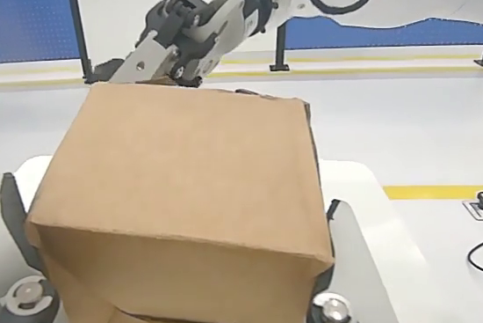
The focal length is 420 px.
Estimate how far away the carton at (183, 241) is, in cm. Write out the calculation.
Physical size ≈ 7.4 cm
Edge pixels: (25, 224), (332, 258)
Size in pixels = √((332 − 25)² + (258 − 224)²) = 309 px
Distance = focal length × physical size ÷ size in pixels = 420 × 7.4 ÷ 309 = 10.1 cm
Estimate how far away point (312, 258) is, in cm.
10.0
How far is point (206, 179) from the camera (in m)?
0.117
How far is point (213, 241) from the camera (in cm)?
9.9
